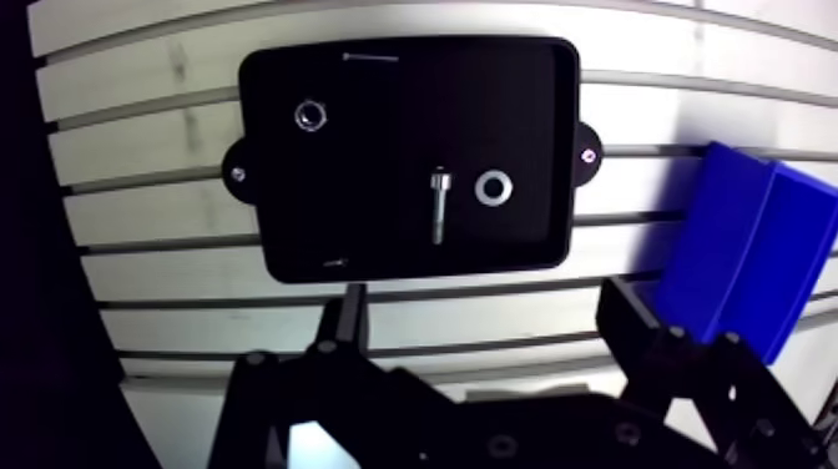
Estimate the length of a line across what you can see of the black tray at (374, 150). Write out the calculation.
Real size: about 15.1 cm
Opposite edges: (399, 38), (423, 278)
Apparent size = sqrt((423 - 399)^2 + (278 - 38)^2) = 241 px
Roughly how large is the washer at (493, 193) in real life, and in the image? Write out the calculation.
Real size: about 2.3 cm
Opposite edges: (493, 170), (493, 206)
Apparent size = 206 - 170 = 36 px
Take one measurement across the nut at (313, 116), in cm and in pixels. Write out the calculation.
Real size: about 1.9 cm
Opposite edges: (293, 116), (326, 116)
Apparent size = 326 - 293 = 33 px
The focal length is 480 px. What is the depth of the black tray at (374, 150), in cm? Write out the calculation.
Distance = focal length * real size / apparent size = 480 * 15.1 / 241 = 30.1 cm
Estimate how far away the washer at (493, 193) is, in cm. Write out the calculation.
Distance = focal length * real size / apparent size = 480 * 2.3 / 36 = 30.7 cm
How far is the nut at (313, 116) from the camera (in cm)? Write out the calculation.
Distance = focal length * real size / apparent size = 480 * 1.9 / 33 = 27.6 cm
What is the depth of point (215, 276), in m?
0.327
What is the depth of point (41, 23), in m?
0.242
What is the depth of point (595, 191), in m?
0.307
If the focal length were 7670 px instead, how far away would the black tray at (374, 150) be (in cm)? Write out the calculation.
Distance = focal length * real size / apparent size = 7670 * 15.1 / 241 = 480.6 cm
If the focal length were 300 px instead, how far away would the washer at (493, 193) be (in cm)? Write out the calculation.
Distance = focal length * real size / apparent size = 300 * 2.3 / 36 = 19.2 cm
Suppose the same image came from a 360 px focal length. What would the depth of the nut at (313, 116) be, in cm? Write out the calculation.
Distance = focal length * real size / apparent size = 360 * 1.9 / 33 = 20.7 cm
